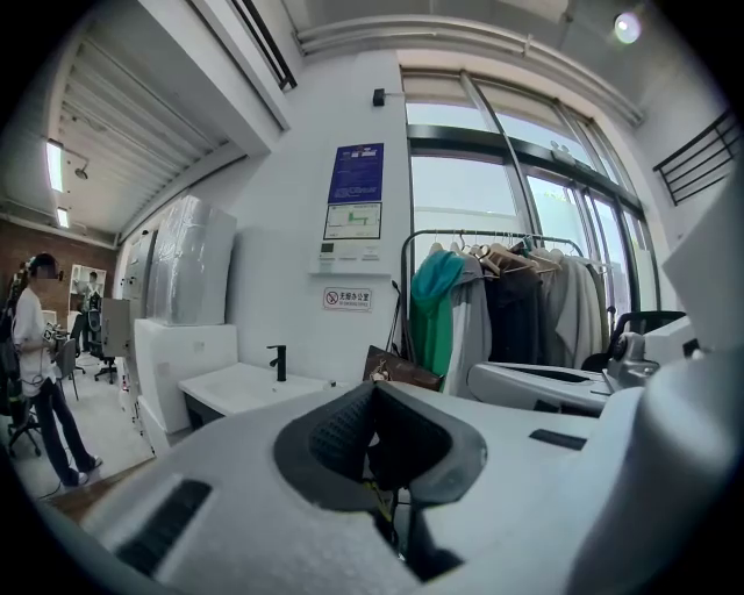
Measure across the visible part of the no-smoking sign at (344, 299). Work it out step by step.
Real span: about 24.4 cm
Endpoints: (323, 299), (371, 299)
Span in pixels = 371 - 323 = 48 px
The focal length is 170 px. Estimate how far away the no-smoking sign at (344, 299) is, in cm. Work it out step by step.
Distance = focal length * real span / span in pixels = 170 * 24.4 / 48 = 86.4 cm
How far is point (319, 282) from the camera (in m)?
0.889
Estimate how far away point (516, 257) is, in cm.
59.0
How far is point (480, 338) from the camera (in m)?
0.480
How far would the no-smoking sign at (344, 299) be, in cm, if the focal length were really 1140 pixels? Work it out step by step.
Distance = focal length * real span / span in pixels = 1140 * 24.4 / 48 = 579.5 cm
